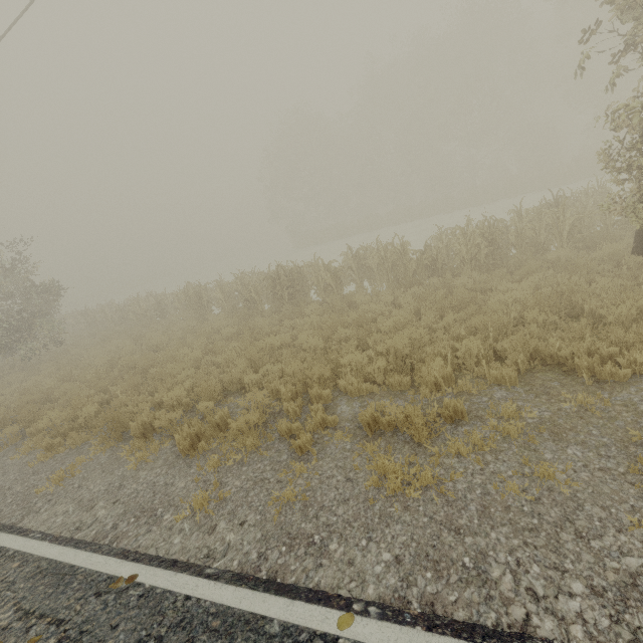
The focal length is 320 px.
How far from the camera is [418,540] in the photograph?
318cm

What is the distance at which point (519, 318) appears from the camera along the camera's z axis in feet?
22.3

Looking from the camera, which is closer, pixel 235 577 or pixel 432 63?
pixel 235 577

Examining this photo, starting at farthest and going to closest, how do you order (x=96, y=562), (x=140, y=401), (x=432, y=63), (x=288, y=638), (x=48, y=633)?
(x=432, y=63) > (x=140, y=401) > (x=96, y=562) > (x=48, y=633) > (x=288, y=638)

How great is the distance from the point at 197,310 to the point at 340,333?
988 cm

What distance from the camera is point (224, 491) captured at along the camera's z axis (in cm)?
456

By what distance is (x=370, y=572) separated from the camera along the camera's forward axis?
3002 mm

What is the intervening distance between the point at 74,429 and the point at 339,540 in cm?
769

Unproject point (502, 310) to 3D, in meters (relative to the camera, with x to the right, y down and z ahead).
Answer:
(3.92, -0.23, 6.96)

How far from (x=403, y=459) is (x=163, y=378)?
7184mm

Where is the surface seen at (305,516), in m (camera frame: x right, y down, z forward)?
(-0.18, 2.31, 3.80)

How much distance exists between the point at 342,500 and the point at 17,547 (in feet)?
15.2

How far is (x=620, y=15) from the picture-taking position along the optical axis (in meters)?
6.03

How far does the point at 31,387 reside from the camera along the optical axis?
11.4m

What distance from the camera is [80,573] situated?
376 cm

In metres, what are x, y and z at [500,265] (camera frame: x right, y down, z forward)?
(5.52, -1.72, 9.90)

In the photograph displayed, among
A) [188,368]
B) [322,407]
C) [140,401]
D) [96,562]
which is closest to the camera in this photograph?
[96,562]

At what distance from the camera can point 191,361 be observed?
9.76 m

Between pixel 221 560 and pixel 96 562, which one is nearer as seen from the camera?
pixel 221 560

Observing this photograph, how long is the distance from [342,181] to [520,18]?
72.5 feet

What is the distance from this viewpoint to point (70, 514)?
502cm

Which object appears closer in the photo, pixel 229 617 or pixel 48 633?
pixel 229 617
